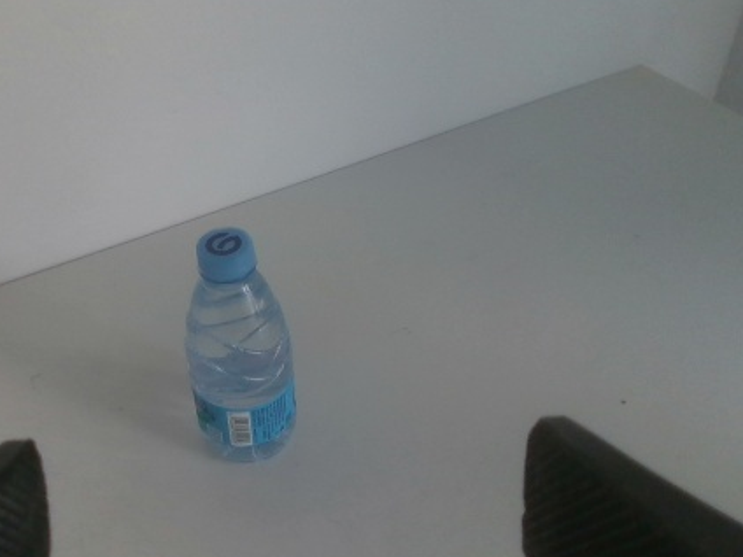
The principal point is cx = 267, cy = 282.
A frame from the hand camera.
How far and in which direction is the bottle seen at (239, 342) from the gripper's fingertips? Give it as x, y, z in inches using camera axes x right, y down, z forward. Answer: (-0.8, 0.1, 12.9)
